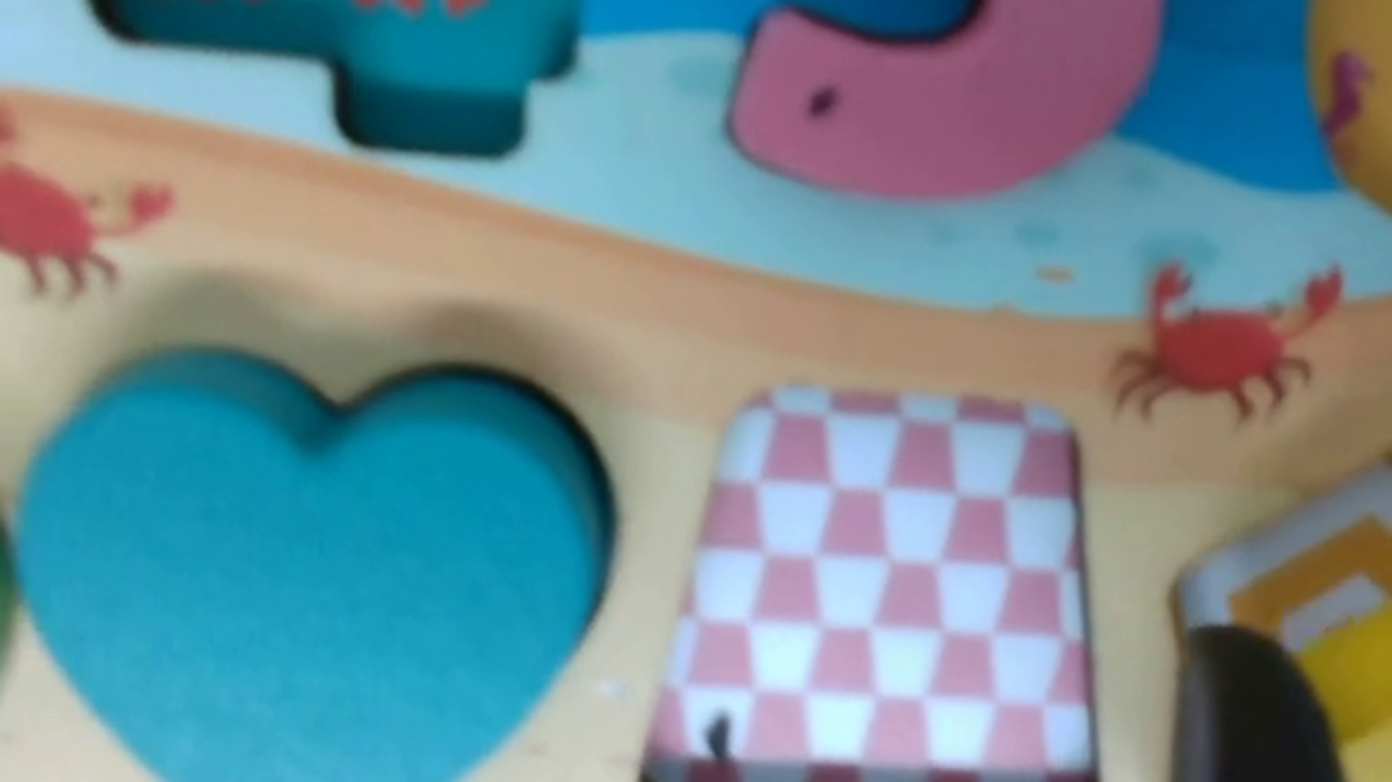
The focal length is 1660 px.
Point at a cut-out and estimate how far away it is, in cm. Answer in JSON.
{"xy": [879, 667], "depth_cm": 12.8}
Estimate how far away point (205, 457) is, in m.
0.108
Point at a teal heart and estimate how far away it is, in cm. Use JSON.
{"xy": [310, 603], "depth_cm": 11.1}
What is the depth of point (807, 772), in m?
0.130
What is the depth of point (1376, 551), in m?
0.127
